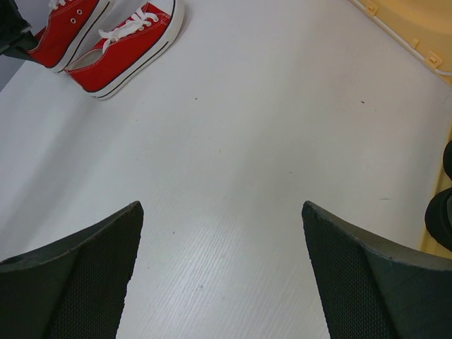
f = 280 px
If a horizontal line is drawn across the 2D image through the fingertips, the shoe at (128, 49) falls above it.
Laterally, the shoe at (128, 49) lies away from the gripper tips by 16.4 cm left.
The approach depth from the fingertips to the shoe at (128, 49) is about 39.2 cm.
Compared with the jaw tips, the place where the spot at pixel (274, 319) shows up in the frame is lower.
